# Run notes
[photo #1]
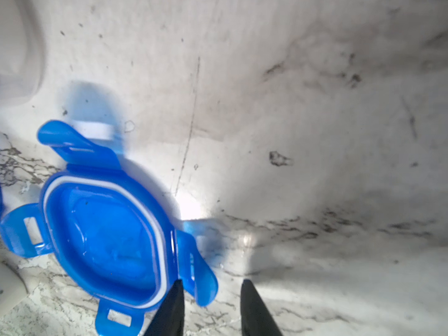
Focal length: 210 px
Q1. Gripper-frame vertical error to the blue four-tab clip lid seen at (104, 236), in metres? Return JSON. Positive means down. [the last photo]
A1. {"down_m": -0.010}

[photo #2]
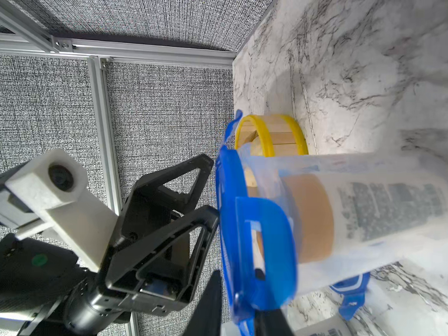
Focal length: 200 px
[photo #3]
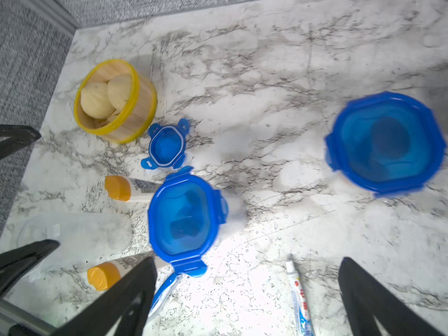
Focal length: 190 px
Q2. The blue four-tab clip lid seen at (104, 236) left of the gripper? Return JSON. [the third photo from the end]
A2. {"value": true}

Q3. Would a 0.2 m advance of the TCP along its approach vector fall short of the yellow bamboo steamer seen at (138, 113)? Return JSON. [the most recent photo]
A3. {"value": true}

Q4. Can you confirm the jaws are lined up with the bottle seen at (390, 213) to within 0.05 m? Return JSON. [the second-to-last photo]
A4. {"value": false}

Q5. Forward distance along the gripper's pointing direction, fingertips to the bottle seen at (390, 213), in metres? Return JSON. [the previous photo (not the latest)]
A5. {"value_m": 0.023}

